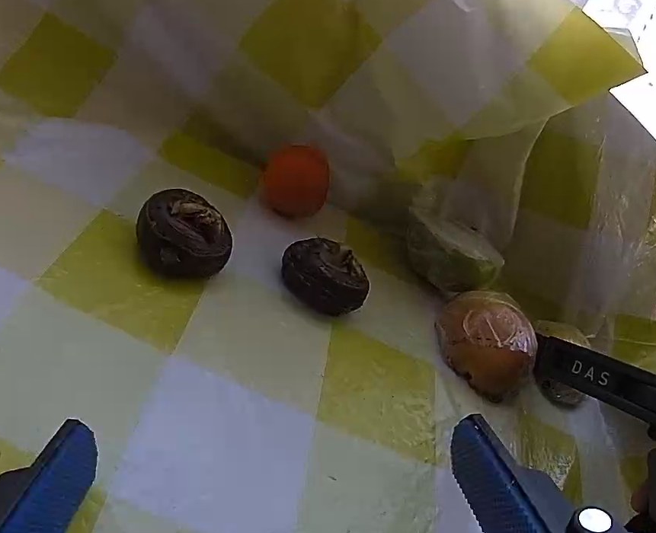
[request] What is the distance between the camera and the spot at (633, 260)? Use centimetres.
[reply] Roughly 29.5 cm.
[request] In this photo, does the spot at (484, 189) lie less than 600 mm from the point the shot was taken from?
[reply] yes
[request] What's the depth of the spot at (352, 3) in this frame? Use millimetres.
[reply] 208 mm, roughly.
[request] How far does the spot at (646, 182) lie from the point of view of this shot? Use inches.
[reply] It's about 10.8 in away.
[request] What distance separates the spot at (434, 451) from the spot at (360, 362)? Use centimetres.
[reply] Approximately 5.1 cm.
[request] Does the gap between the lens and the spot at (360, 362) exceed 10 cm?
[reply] yes
